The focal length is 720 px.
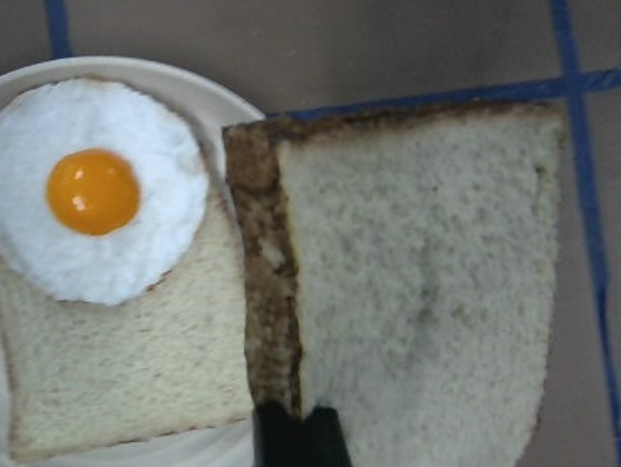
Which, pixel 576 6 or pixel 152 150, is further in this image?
pixel 576 6

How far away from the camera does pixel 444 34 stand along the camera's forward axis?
349mm

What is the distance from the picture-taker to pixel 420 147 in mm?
172

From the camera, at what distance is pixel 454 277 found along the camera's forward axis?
18.4 cm

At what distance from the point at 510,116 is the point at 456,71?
0.175 meters

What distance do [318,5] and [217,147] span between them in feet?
0.282

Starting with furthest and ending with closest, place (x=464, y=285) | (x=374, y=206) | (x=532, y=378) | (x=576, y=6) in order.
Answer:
1. (x=576, y=6)
2. (x=532, y=378)
3. (x=464, y=285)
4. (x=374, y=206)

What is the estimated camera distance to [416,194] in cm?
17.2

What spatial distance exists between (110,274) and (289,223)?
152 mm

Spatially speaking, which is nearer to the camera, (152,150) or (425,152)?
(425,152)

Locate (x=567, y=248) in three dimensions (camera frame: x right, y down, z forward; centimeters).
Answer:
(12.7, 0.7, 37.1)

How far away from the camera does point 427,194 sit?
17.4 centimetres

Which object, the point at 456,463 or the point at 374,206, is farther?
the point at 456,463

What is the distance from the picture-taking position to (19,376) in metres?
0.284

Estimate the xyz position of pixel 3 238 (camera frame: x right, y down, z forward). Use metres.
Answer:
(-0.121, 0.002, 0.275)

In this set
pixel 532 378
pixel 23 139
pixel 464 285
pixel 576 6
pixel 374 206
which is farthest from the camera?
pixel 576 6

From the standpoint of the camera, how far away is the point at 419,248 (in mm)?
175

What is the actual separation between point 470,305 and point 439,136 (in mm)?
45

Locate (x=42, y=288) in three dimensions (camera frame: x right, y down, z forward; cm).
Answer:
(-10.7, 2.2, 28.1)

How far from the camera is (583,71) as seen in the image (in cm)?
37.0

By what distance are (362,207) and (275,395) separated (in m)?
0.047

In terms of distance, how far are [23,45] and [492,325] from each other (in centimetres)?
22.5

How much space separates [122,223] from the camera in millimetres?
281
